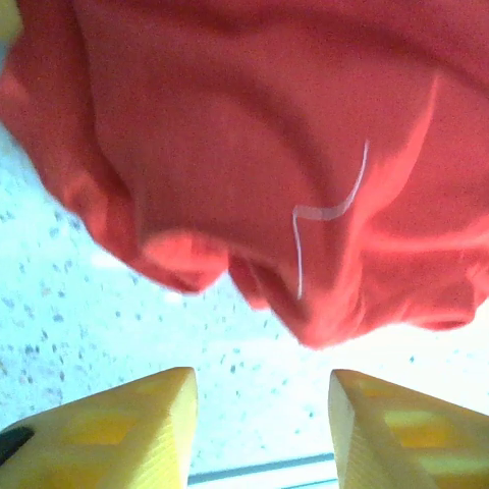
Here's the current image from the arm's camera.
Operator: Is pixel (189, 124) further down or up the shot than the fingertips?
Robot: In the shot, pixel (189, 124) appears further up.
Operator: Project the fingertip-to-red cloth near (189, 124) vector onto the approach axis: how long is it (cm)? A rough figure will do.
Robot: 4cm from the fingertips.
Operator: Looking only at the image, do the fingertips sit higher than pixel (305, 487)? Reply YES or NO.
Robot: YES.
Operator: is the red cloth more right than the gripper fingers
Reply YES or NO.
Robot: NO
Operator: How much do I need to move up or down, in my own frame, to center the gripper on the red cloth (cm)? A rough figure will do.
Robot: Shift 5cm up to line up.
